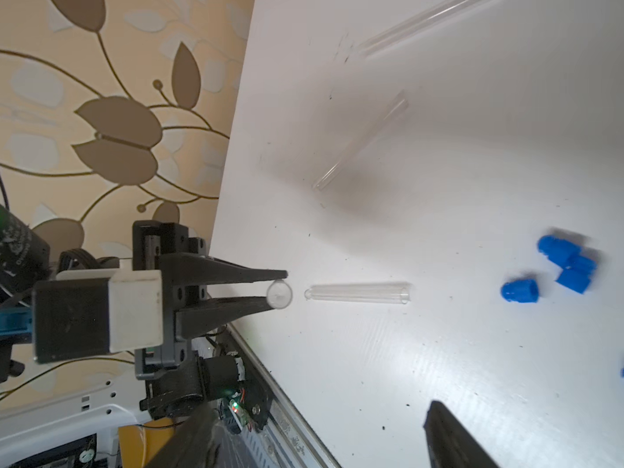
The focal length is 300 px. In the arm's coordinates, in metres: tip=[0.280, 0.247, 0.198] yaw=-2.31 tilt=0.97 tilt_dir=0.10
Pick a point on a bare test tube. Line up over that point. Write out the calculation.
Bare test tube: pixel (322, 292)
Spot straight below the gripper: (502, 348)
Error right in the image ≈ -0.195 m
Error up in the image ≈ 0.037 m
Image right, in the arm's axes = (cos(yaw), sin(yaw)) = (cos(-2.31), sin(-2.31)) = (-0.674, -0.739)
Image up, in the arm's axes = (-sin(yaw), cos(yaw)) = (0.739, -0.674)
Move = error right × image right + error up × image up = -0.195 × (-0.674, -0.739) + 0.037 × (0.739, -0.674) = (0.159, 0.119) m
Target = tip + move = (0.280, 0.247) + (0.159, 0.119) = (0.439, 0.366) m
Length of the move = √(0.159² + 0.119²) = 0.199 m
Lined up before moving (within 0.02 m)? 0.199 ≥ 0.02, so no
